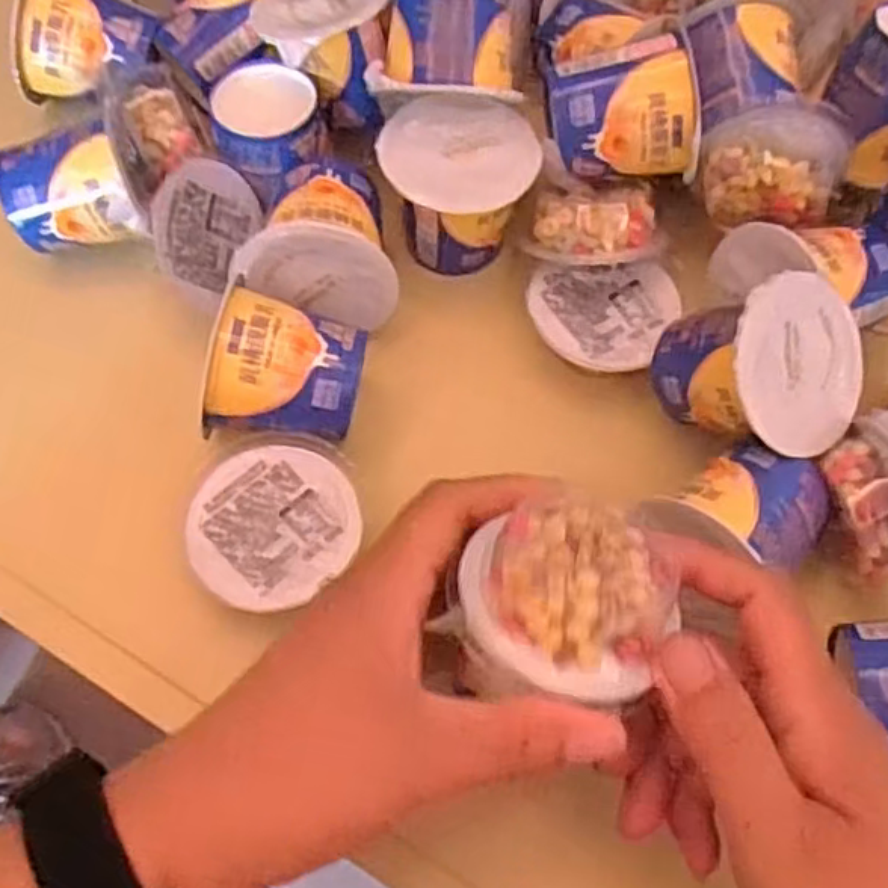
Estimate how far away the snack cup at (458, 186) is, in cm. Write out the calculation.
Edges: (458, 95), (458, 276)
True span ≈ 8.3 cm
Apparent span = 276 - 95 = 181 px
Focal length ≈ 900 px
Depth = focal length × true span / apparent span = 900 × 8.3 / 181 = 41.3 cm
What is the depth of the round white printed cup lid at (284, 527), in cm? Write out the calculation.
Edges: (184, 527), (363, 527)
True span ≈ 7.3 cm
Apparent span = 363 - 184 = 179 px
Depth = focal length × true span / apparent span = 900 × 7.3 / 179 = 36.7 cm
